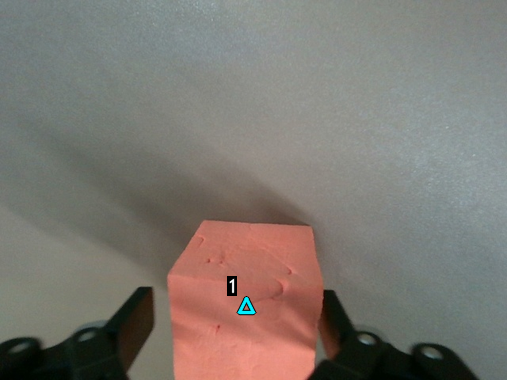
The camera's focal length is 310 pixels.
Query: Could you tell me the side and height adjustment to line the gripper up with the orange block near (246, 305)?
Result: 0.3 in to the right, 1.0 in up
